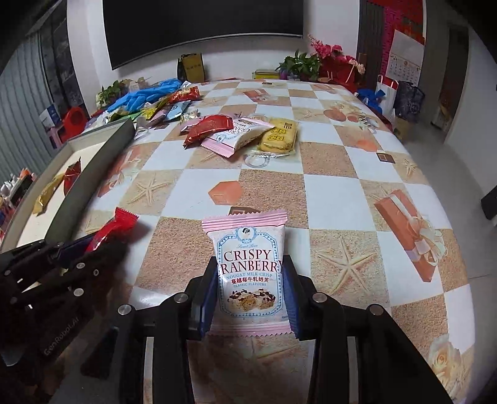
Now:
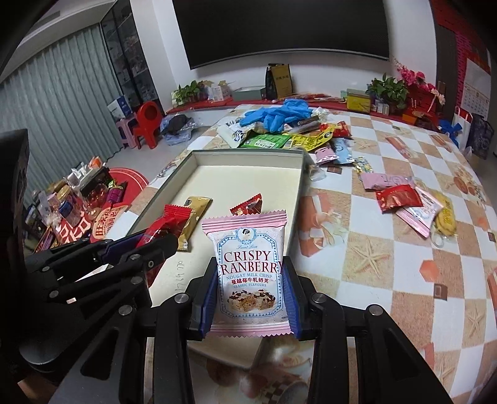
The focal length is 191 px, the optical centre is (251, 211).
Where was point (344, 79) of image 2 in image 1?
[258, 61]
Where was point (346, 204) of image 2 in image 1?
[152, 150]
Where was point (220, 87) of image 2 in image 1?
[137, 84]
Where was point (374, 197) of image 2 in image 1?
[185, 138]
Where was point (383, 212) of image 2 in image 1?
[185, 147]
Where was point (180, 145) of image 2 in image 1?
hidden
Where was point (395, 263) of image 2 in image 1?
[175, 190]
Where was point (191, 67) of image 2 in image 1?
[113, 68]
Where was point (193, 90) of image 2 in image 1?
[114, 90]
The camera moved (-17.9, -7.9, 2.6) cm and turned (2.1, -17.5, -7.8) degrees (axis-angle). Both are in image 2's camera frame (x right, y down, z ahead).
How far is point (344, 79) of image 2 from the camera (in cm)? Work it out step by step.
Match in image 1: (258, 61)
Lens distortion: too large to triangulate
Depth by eye ≈ 115.4 cm
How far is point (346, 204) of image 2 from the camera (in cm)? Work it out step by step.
Match in image 1: (152, 150)
Lens distortion: too large to triangulate
Depth by eye ≈ 23.5 cm
